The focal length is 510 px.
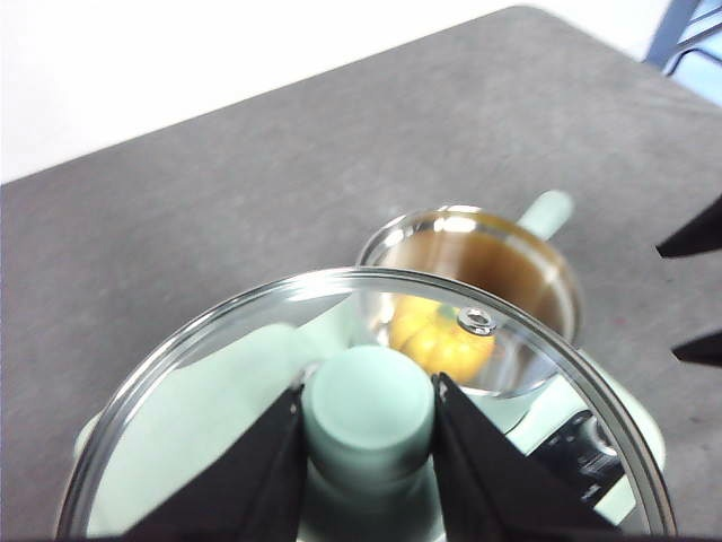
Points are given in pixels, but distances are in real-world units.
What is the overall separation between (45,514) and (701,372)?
22.28 inches

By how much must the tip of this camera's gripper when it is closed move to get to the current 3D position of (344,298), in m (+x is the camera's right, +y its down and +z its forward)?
(-0.010, -0.020, 0.065)

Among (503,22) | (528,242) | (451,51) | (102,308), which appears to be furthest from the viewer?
(503,22)

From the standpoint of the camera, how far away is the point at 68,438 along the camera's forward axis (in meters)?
0.41

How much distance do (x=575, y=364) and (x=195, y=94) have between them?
0.62 meters

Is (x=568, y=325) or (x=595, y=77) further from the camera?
(x=595, y=77)

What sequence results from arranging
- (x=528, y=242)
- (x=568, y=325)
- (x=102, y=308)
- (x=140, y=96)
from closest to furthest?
(x=568, y=325)
(x=528, y=242)
(x=102, y=308)
(x=140, y=96)

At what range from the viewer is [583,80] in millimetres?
798

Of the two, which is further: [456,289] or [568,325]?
[568,325]

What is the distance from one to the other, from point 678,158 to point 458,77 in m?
0.33

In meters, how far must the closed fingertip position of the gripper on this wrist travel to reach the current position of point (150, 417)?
0.08

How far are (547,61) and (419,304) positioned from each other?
77.5 centimetres

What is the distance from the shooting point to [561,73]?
2.644ft

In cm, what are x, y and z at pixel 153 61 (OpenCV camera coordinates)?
(-24.6, -24.0, 58.8)

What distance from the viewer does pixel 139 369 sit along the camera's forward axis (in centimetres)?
16.1

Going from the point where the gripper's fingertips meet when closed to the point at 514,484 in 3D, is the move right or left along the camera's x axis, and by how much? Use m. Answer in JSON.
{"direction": "right", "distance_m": 0.020}

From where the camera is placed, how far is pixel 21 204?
1.818 feet

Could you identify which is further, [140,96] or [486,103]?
[486,103]

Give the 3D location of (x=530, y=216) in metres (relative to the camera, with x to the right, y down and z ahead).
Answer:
(0.135, -0.047, 0.431)

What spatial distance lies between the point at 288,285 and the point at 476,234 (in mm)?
238

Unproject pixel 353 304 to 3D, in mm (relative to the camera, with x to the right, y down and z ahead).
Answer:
(-6, 12, 189)

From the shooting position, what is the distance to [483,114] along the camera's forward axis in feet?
2.38

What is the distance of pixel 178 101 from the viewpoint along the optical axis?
643mm

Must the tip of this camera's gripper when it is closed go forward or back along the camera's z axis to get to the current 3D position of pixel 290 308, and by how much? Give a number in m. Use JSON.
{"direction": "forward", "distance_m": 0.061}

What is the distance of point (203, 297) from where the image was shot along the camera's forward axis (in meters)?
0.50

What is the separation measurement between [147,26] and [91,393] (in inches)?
15.27

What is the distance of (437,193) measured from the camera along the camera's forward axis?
619 millimetres
